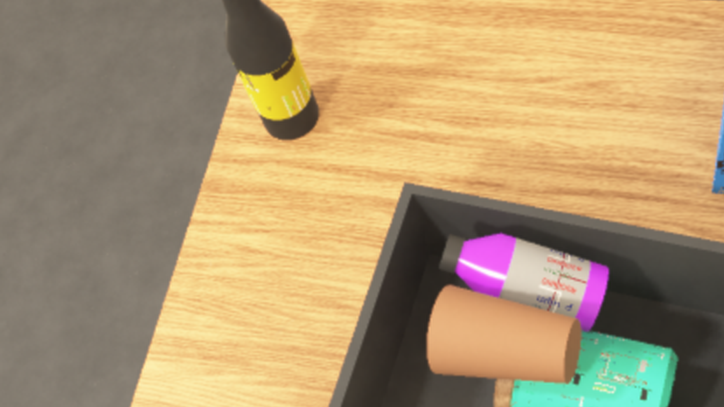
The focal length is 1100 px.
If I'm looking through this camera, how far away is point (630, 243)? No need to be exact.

89 cm

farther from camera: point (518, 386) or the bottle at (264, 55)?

the bottle at (264, 55)

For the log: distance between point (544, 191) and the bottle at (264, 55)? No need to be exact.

29 cm

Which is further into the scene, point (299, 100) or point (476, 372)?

point (299, 100)

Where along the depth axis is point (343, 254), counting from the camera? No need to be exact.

105 cm

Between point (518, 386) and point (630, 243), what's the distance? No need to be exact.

15 cm

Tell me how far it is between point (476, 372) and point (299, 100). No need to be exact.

36 cm

